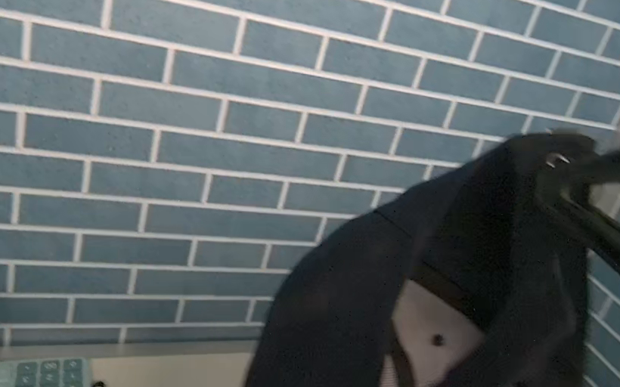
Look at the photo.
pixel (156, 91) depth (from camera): 0.479 m
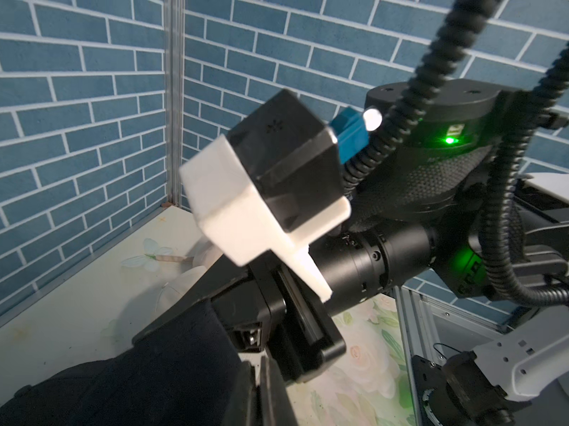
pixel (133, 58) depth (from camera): 0.489 m
